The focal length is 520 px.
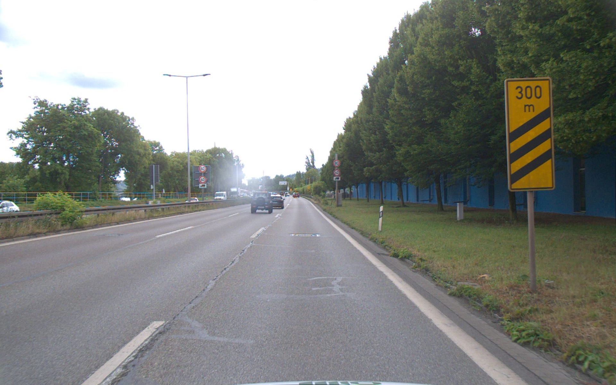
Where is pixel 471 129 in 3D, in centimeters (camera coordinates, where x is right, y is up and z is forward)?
(641, 231, 2093)

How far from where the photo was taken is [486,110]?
68.3 feet

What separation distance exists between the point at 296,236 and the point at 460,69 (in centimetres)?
944

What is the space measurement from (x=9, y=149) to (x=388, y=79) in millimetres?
54721

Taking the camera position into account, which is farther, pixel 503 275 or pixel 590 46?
pixel 590 46

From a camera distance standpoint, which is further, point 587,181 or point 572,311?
point 587,181

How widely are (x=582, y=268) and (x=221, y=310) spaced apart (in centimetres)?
677

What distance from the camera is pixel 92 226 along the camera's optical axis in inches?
865

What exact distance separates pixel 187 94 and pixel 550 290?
4158 cm

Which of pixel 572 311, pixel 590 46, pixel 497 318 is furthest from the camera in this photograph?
pixel 590 46

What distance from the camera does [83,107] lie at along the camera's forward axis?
66.3m

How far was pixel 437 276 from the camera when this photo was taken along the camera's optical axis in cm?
991

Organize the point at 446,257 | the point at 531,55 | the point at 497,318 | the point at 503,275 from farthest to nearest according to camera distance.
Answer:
the point at 446,257 > the point at 531,55 > the point at 503,275 > the point at 497,318

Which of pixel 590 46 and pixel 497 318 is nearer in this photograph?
pixel 497 318

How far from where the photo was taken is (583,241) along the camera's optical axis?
14.4 m

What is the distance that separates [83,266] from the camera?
425 inches

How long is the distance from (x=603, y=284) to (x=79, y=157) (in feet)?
233

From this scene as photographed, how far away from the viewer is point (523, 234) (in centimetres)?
1706

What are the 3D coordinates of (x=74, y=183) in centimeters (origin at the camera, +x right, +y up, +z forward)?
(-3321, 77, 7214)

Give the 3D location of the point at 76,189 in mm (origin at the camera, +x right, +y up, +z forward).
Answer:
(-32667, 20, 71493)

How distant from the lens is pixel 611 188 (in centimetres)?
2533

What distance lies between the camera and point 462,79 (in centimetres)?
2291

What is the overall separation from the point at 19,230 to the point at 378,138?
2374 cm
